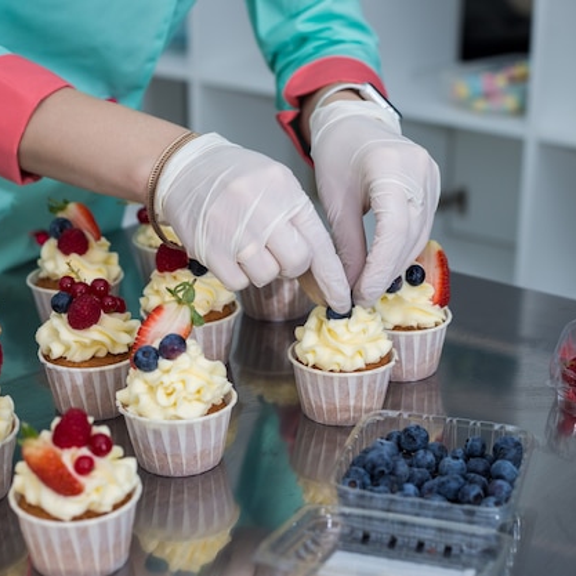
Looking at the picture, what's the actual width of the white latex glove near (x=375, y=185), in feet? Answer in JSON. Answer: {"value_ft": 0.3}
Would a 0.4 ft slot accommodate the cupcake with swirled cream near (x=86, y=347) widthwise? Answer in JSON. Answer: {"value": true}
Verify: width of the cupcake near (x=176, y=397) > 0.1 ft? Answer in JSON. Answer: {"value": true}
What's the overall length of the cupcake near (x=176, y=397), in feet? Answer in JSON. Answer: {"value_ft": 0.4}
